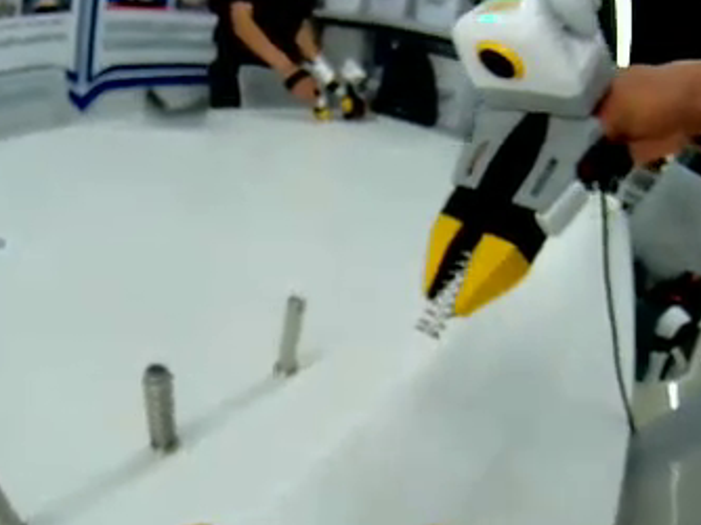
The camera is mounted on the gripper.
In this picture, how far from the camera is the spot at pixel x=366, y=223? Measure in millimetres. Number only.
603
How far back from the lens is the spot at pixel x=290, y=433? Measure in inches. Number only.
10.0
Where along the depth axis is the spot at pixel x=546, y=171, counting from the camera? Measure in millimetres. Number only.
219
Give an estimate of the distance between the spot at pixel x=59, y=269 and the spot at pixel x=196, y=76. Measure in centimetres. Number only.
243.3
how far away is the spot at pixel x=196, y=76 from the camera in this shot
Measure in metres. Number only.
2.410
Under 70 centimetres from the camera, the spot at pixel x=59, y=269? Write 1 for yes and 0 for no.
1
